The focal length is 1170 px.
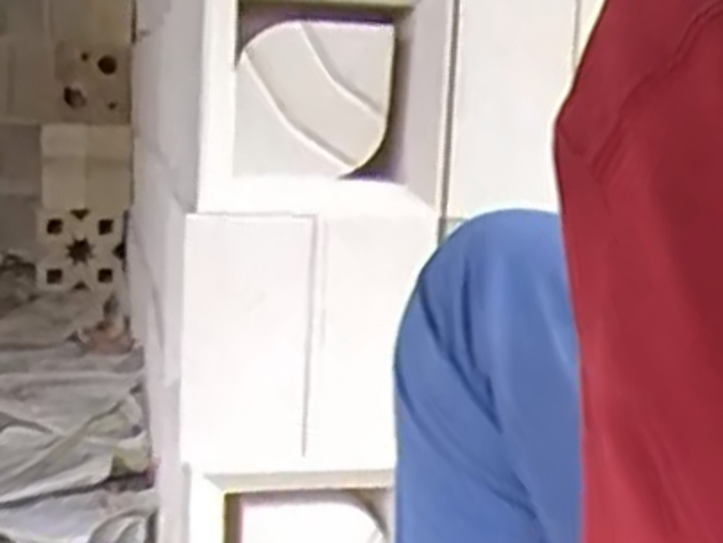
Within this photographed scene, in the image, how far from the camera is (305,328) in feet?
3.299

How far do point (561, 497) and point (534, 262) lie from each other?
0.111 meters

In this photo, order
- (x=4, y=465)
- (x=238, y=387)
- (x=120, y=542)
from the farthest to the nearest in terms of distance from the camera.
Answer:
(x=4, y=465) → (x=120, y=542) → (x=238, y=387)

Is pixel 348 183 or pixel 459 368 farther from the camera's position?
pixel 348 183

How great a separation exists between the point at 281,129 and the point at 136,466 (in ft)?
2.316

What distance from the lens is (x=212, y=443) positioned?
96.7cm

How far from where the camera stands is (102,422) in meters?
1.822

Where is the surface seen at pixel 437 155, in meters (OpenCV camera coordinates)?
(0.066, -0.101, 1.014)

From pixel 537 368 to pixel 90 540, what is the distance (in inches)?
35.52

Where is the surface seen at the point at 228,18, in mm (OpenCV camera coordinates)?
(-116, -220, 1017)

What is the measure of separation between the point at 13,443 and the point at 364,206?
920 millimetres

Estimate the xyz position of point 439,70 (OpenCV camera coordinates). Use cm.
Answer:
(6.7, -17.4, 100.8)

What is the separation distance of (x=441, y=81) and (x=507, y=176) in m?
0.104

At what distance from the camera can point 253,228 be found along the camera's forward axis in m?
0.992

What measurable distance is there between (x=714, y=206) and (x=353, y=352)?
823 mm

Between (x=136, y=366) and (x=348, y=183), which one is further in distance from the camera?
(x=136, y=366)

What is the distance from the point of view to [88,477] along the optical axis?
1509 millimetres

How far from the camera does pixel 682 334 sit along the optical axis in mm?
232

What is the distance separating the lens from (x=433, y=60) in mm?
1007

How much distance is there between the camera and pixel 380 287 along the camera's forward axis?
1045mm

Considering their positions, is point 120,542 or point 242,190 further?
point 120,542

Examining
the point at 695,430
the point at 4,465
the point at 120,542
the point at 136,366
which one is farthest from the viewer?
the point at 136,366

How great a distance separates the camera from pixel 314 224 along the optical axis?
1008mm
